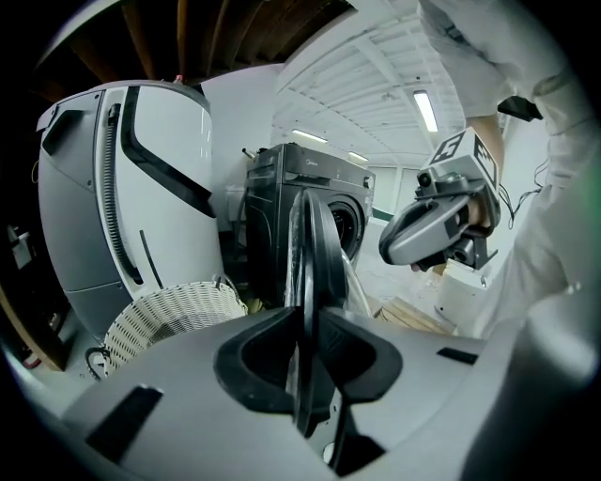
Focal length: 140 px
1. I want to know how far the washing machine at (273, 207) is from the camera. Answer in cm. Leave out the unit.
48.3
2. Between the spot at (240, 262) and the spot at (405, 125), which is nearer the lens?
spot at (240, 262)
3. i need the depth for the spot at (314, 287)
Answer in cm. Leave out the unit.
10.3
